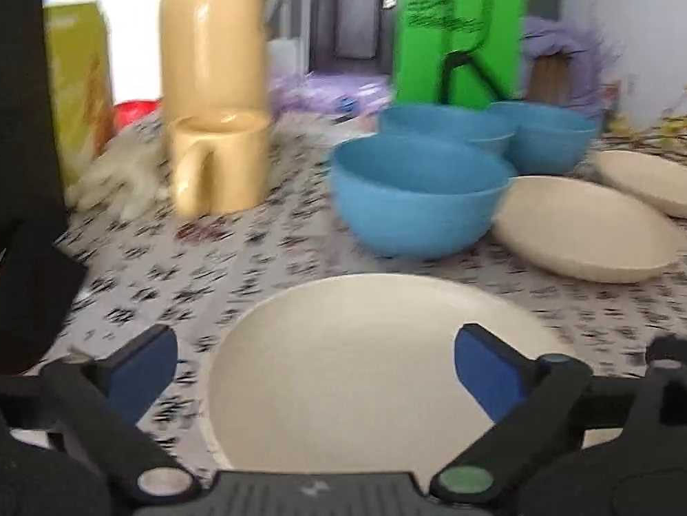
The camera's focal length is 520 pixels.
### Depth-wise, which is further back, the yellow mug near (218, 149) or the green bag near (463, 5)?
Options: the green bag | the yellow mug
the green bag

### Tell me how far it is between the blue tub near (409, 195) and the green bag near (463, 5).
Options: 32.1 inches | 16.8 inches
16.8 inches

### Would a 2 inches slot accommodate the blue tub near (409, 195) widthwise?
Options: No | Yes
No

